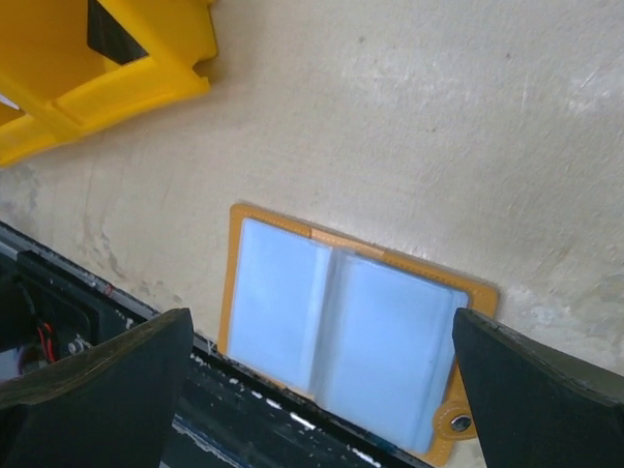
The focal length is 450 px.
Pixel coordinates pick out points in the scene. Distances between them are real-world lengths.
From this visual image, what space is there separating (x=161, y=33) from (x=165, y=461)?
1.045 ft

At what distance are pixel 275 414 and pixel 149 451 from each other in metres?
0.19

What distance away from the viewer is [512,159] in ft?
0.62

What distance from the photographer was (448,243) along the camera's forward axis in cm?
21.0

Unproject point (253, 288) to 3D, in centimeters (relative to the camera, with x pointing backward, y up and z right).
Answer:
(-27.4, -3.3, -3.6)

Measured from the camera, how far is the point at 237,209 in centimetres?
27.2

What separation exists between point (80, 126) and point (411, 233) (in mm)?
218

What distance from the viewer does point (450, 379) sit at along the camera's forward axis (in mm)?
214

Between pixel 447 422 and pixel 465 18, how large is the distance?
18.5cm

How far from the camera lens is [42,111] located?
28.2cm

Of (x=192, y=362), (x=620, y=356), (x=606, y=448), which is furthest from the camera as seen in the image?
(x=192, y=362)

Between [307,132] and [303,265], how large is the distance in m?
0.07

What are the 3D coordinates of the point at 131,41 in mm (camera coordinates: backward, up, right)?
(-279, 117, -110)

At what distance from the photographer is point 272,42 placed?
24.2 centimetres

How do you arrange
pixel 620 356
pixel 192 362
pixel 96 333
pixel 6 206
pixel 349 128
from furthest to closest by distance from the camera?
pixel 6 206 > pixel 96 333 > pixel 192 362 > pixel 349 128 > pixel 620 356

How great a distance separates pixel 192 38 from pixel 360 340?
0.18 meters

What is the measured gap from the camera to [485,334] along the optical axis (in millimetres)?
116

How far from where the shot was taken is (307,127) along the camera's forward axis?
0.24 meters

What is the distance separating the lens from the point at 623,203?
0.17m

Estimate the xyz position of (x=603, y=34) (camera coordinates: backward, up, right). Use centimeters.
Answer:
(-16.3, 7.4, 10.8)

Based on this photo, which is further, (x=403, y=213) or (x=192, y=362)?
(x=192, y=362)
